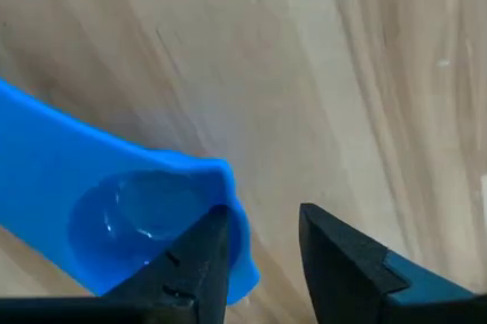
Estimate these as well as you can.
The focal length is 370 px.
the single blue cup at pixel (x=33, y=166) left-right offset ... left 6.3 centimetres
